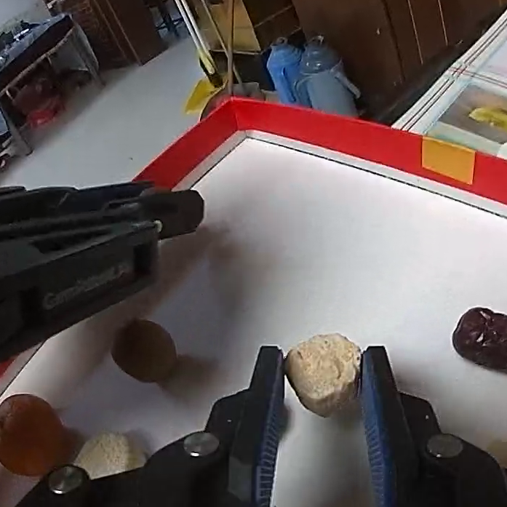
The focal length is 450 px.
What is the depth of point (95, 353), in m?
0.19
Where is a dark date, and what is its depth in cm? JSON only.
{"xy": [492, 339], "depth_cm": 13.3}
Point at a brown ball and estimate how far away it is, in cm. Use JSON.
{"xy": [144, 350], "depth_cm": 15.6}
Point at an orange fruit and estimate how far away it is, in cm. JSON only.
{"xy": [28, 433], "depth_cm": 13.7}
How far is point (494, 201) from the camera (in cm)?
17.9
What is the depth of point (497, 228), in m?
0.18
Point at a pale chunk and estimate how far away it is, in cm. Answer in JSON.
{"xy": [324, 375], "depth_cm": 11.7}
